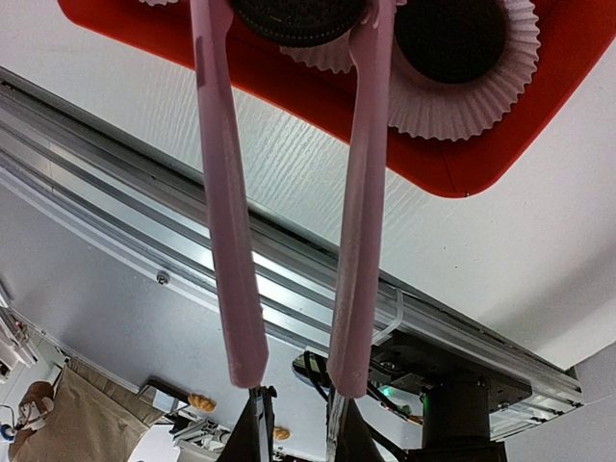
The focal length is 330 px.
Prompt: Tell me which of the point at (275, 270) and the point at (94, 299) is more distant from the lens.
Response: point at (94, 299)

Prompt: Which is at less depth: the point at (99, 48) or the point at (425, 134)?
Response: point at (425, 134)

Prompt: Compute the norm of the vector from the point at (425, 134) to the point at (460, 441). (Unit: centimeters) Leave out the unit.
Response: 24.1

